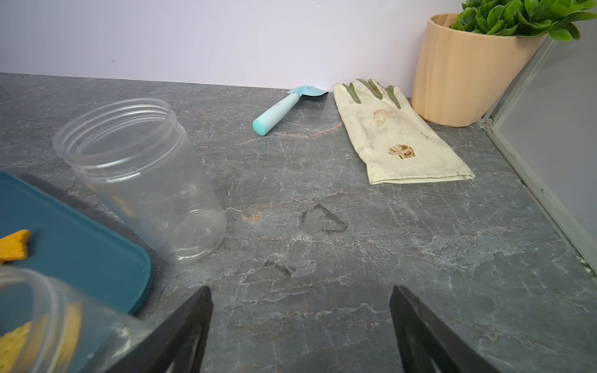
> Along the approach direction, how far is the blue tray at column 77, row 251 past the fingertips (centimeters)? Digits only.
8.9
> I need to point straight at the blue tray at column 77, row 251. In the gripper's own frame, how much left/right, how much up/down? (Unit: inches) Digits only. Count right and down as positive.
(-8.6, 2.4)
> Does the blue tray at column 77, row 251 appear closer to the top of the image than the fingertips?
yes
